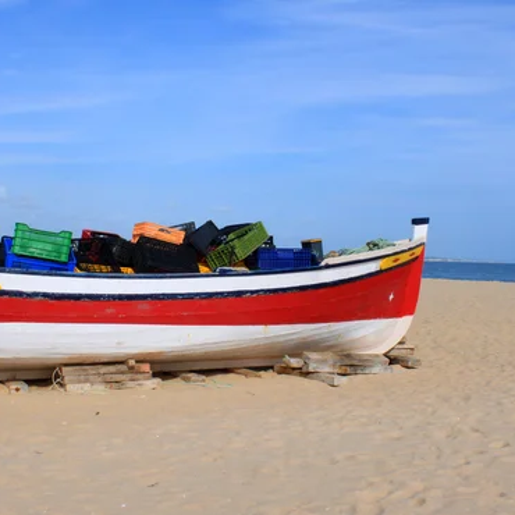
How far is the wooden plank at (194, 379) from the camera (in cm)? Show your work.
Endpoints: (178, 377), (206, 378)
True span ≈ 36.7 cm
Apparent span = √((206 − 178)² + (378 − 377)²) = 28 px
Focal length ≈ 720 px
Depth = focal length × true span ÷ apparent span = 720 × 36.7 ÷ 28 = 943.7 cm
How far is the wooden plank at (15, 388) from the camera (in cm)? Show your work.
Endpoints: (5, 386), (28, 385)
True span ≈ 27.0 cm
Apparent span = √((28 − 5)² + (386 − 385)²) = 23 px
Depth = focal length × true span ÷ apparent span = 720 × 27.0 ÷ 23 = 845.2 cm
